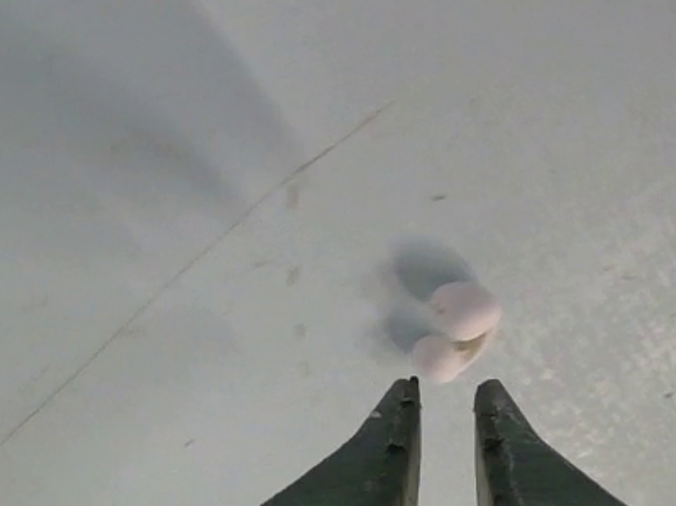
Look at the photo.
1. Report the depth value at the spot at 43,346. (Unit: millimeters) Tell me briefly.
I'd say 168 mm.
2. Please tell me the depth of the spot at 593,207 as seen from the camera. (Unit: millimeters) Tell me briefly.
Its depth is about 189 mm.
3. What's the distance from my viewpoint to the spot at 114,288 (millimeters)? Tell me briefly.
The camera is 167 mm from the spot at 114,288.
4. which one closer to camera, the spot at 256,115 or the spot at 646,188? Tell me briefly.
The spot at 256,115 is in front.
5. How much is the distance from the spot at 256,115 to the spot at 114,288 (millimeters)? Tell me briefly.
49 mm
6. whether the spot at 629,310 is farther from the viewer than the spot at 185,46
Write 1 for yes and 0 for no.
1
